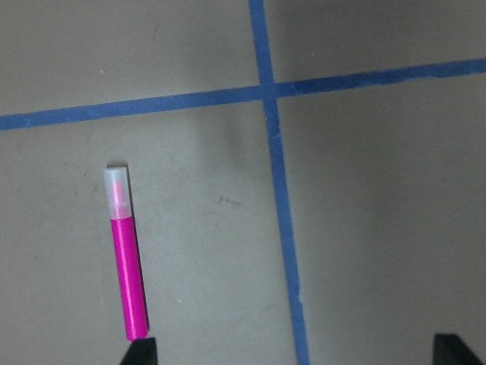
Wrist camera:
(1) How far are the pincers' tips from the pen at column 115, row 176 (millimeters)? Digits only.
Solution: 208
